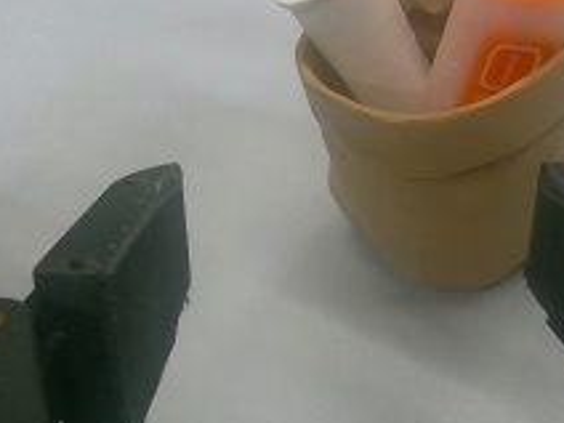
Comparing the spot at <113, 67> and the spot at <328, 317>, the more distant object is the spot at <113, 67>.
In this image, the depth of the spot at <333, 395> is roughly 17.1 cm.
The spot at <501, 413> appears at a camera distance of 15.4 cm.
